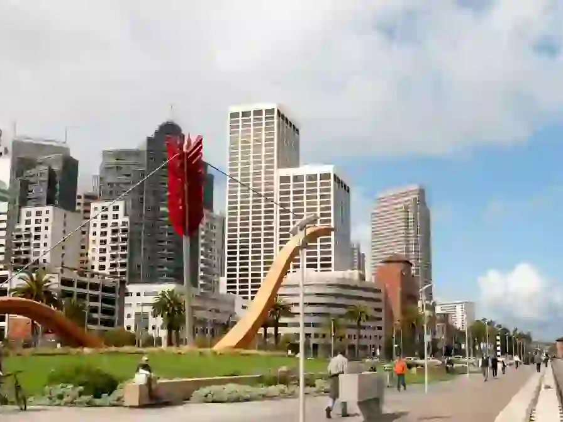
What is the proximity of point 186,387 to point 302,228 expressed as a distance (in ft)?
38.3

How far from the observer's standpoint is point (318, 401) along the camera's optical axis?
2394cm

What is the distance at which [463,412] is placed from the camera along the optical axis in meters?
19.5

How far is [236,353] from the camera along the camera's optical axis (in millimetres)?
44573

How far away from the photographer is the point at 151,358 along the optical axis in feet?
135

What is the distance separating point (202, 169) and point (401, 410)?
4050cm

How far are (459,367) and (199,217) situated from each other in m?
35.2

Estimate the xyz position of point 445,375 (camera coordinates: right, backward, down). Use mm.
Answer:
(13247, -57005, 13300)

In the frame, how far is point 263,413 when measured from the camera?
19226mm

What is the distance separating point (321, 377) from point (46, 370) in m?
12.1

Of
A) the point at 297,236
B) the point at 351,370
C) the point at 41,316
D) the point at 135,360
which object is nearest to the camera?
the point at 297,236

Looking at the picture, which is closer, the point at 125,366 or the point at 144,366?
the point at 144,366

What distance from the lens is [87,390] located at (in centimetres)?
2178

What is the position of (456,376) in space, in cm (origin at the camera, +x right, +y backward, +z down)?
(1388, -5583, 1313)

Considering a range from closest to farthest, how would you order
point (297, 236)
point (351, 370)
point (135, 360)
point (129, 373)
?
1. point (297, 236)
2. point (351, 370)
3. point (129, 373)
4. point (135, 360)

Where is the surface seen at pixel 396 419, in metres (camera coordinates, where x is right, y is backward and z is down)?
(2.92, -17.89, 5.28)

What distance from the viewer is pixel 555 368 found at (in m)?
74.0

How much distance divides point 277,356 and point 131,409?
99.5 feet

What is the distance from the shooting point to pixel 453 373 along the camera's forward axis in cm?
6158

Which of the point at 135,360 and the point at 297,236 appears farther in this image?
the point at 135,360

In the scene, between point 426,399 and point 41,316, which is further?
point 41,316

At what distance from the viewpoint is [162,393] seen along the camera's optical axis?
2214cm

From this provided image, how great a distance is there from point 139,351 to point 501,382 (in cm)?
2297
